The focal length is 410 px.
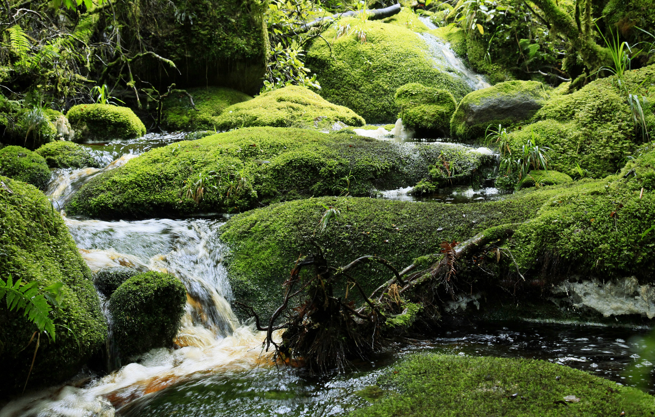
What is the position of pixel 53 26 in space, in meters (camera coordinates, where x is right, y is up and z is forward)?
(-5.25, 3.49, 7.80)

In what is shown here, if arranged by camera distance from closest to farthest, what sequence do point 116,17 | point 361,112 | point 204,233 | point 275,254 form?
point 275,254
point 204,233
point 116,17
point 361,112

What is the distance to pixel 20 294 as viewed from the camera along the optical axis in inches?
88.6

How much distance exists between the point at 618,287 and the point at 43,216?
180 inches

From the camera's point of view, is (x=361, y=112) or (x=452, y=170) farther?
(x=361, y=112)

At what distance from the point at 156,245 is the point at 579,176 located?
5646 millimetres

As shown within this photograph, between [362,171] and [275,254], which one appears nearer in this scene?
[275,254]

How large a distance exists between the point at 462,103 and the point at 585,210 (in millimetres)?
4973

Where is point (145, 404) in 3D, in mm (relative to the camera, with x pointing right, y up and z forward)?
(-1152, -1239, 2566)

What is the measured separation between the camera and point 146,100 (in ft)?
33.4

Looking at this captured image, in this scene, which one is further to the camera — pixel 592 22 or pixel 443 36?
pixel 443 36

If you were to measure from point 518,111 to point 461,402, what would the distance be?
6.67 m

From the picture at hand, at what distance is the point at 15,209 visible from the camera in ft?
9.98

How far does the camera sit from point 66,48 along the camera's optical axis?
7.75 m

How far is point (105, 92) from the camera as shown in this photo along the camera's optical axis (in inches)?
367

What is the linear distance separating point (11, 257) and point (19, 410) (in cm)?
96

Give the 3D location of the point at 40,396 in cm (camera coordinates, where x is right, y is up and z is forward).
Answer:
(-189, -124, 267)

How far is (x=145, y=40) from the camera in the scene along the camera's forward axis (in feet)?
32.9

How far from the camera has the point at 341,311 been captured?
2.75 metres

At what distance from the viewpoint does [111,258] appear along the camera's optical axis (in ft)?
13.7

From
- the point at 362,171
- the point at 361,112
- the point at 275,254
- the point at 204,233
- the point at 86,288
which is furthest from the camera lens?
the point at 361,112

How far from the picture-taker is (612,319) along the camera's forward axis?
3160mm

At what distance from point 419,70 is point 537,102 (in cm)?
617
